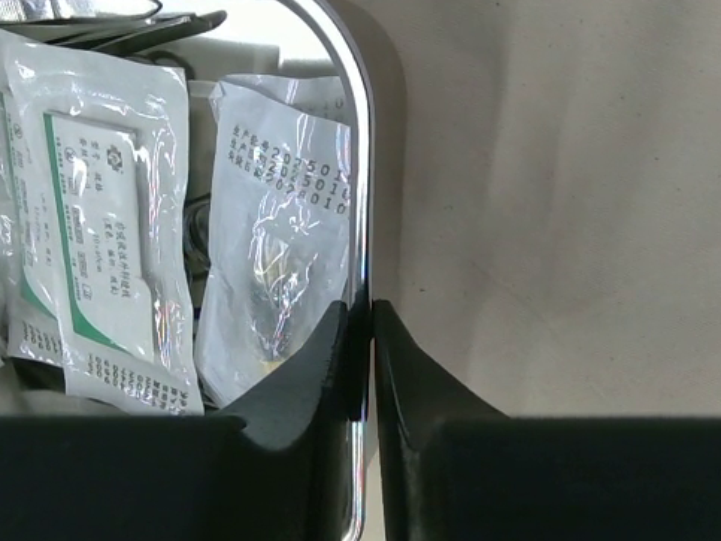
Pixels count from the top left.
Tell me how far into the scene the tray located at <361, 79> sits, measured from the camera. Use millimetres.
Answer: Approx. 130 mm
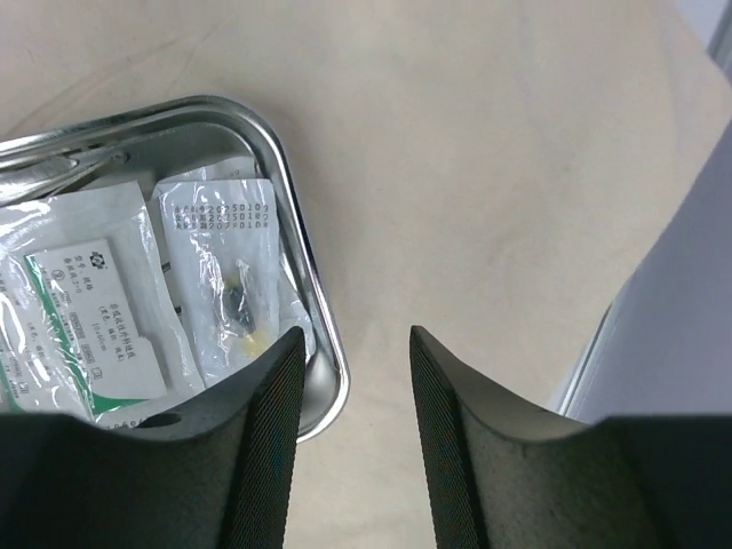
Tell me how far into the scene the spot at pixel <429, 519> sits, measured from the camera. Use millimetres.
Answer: Approx. 318 mm
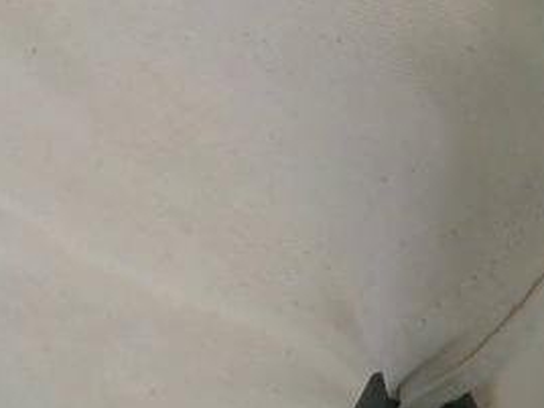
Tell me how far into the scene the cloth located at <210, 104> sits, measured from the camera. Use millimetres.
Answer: Approx. 212 mm
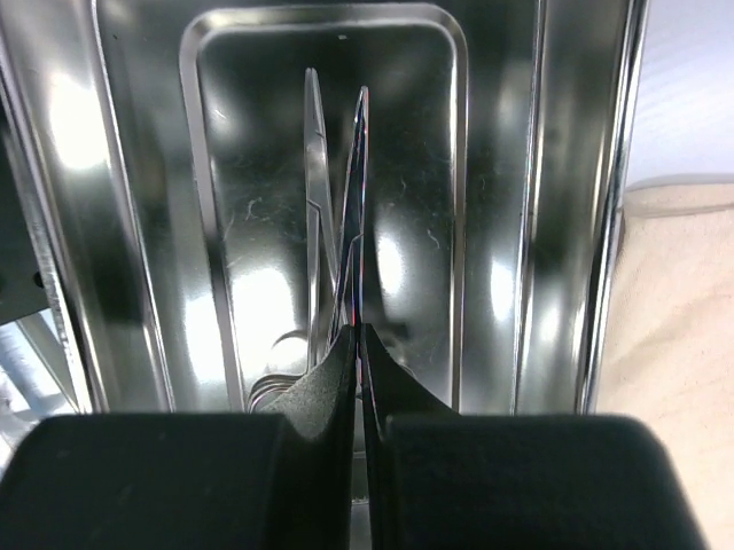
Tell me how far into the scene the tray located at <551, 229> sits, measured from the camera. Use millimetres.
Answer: Approx. 164 mm
